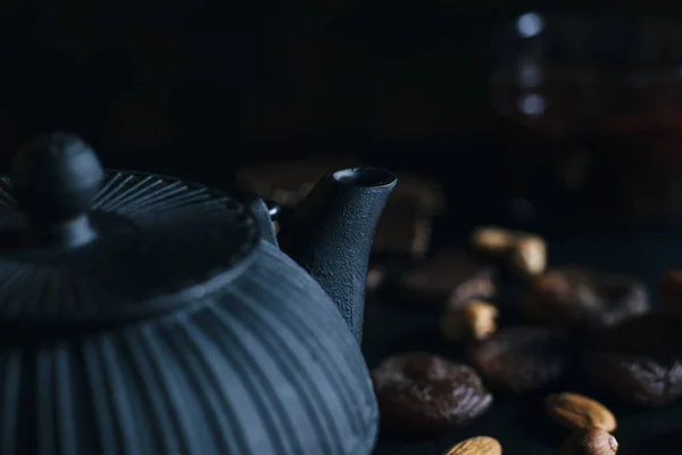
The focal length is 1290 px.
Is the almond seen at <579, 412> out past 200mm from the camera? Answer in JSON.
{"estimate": true}

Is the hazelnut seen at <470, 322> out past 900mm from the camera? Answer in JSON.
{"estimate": false}

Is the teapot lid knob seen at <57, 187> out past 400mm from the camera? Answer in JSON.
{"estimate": false}

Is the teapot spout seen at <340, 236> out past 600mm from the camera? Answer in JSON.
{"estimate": false}

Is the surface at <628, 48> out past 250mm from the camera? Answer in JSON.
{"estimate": true}

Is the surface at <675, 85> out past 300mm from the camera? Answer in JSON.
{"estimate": true}

